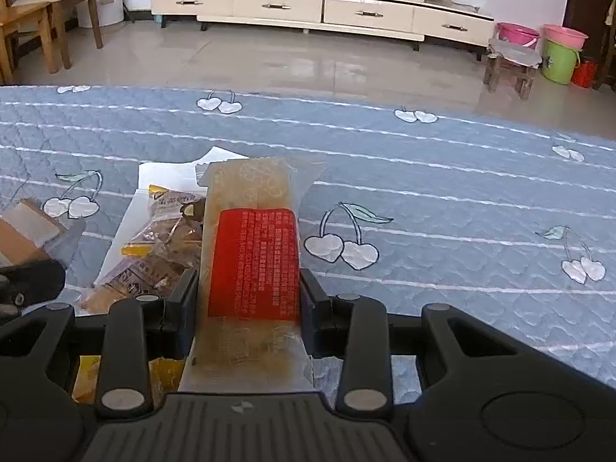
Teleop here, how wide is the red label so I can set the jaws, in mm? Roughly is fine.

~27 mm

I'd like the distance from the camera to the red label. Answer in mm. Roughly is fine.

~132 mm

